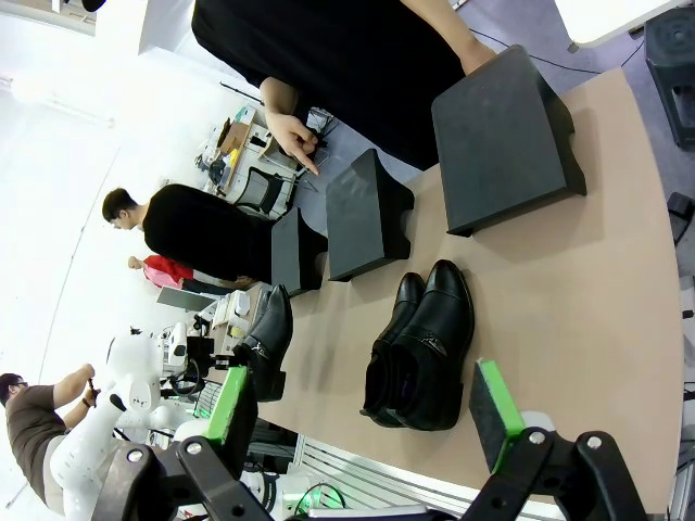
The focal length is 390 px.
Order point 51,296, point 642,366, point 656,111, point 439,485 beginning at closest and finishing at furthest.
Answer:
point 642,366, point 439,485, point 656,111, point 51,296

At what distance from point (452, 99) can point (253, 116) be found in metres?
4.242

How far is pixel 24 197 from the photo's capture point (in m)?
3.469

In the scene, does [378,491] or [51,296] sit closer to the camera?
[378,491]

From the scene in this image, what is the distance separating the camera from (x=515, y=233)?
0.557 meters

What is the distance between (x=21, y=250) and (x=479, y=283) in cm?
487.5

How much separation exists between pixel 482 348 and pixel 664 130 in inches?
47.25

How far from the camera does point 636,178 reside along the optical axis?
0.392m

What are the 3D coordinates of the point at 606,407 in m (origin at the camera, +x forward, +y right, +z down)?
(0.351, 0.285, 0.154)

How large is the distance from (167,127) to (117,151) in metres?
0.739

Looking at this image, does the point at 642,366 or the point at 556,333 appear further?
the point at 556,333

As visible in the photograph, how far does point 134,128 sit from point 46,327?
271.1 centimetres

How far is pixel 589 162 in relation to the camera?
1.523 feet

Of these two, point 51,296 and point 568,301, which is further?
point 51,296

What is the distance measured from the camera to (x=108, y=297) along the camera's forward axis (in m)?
4.177

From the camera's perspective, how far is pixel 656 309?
1.094ft

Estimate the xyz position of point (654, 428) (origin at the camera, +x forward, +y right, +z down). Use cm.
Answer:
(29.2, 31.3, 16.4)

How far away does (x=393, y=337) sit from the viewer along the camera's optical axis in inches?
23.92

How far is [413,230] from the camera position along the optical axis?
797mm

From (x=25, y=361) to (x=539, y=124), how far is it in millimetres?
4956

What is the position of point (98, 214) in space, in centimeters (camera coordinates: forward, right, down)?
(416.1, -308.6, -66.7)

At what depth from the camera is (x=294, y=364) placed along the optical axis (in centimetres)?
107.5

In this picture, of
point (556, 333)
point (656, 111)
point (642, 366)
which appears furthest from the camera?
point (656, 111)
